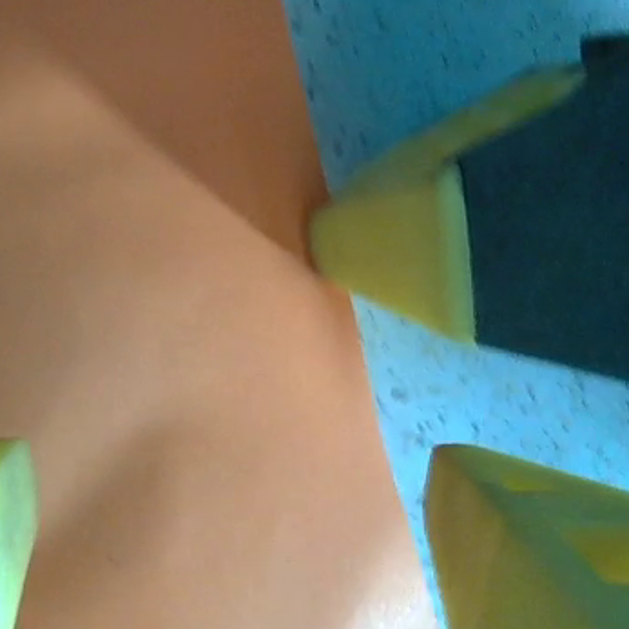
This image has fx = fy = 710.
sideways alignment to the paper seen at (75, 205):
Left by 3.0 cm
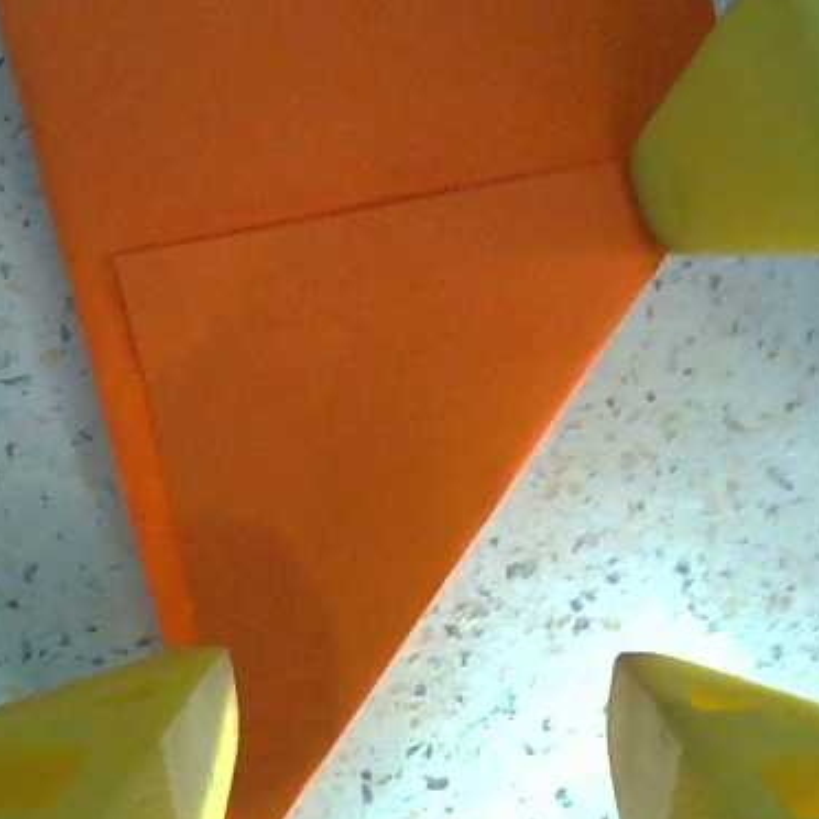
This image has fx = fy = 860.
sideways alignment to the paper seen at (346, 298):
Left by 1.1 cm
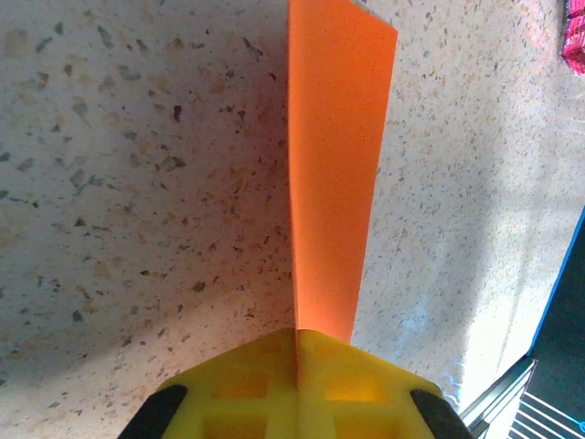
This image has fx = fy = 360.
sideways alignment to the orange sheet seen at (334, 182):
Right by 1.3 cm
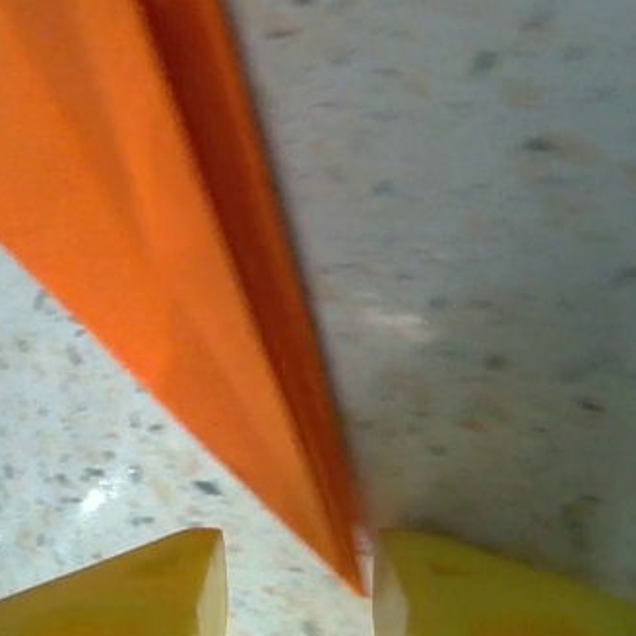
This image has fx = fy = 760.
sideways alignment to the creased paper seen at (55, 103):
Left by 3.7 cm
